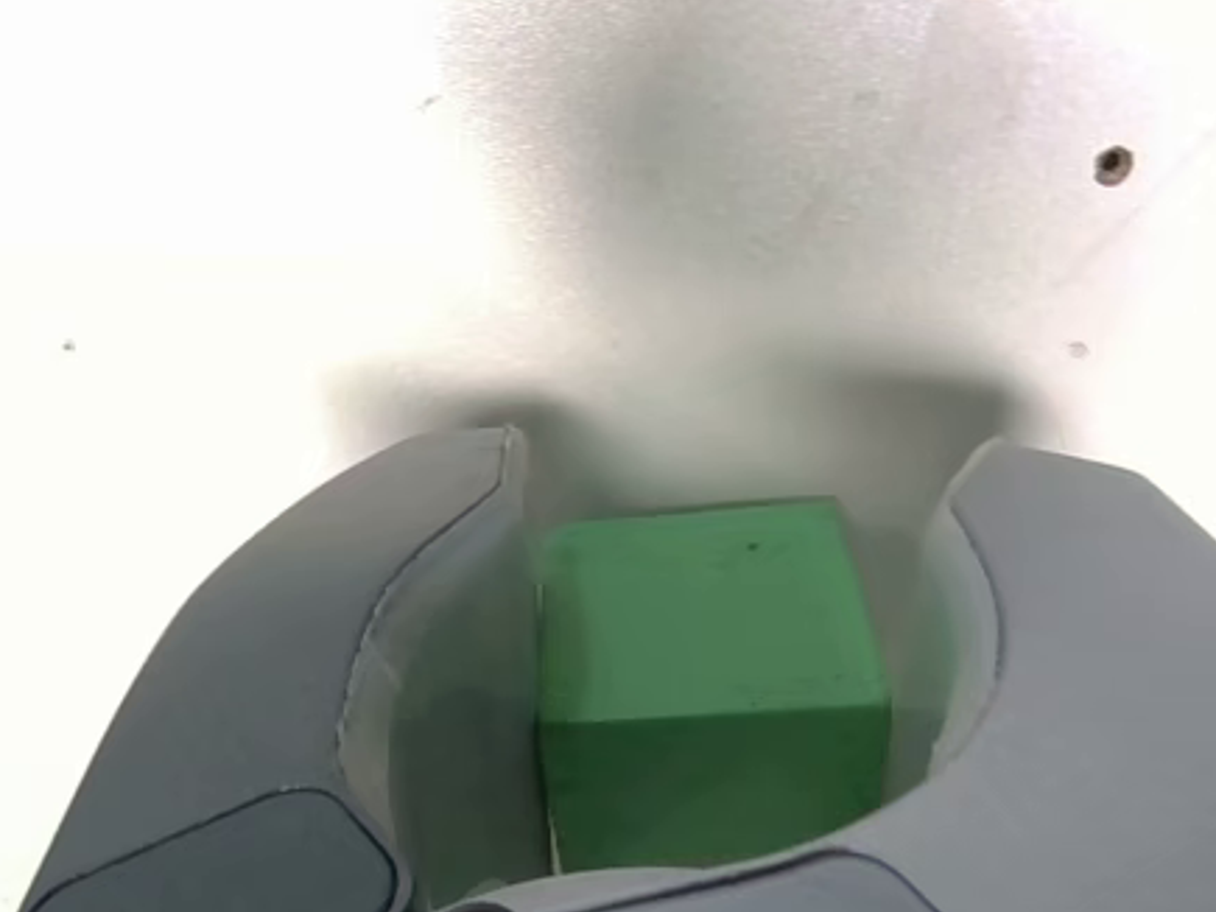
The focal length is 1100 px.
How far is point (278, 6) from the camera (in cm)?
12.8
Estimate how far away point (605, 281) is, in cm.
14.1
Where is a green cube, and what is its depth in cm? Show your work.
Location: (705, 681)
Opposite edges: (542, 699), (882, 671)
Size in the image = sqrt((882 - 542)^2 + (699 - 671)^2) = 341 px
Actual size: about 3.8 cm
Distance = focal length * actual size / size in the image = 1100 * 3.8 / 341 = 12.3 cm
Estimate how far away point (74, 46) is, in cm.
13.2
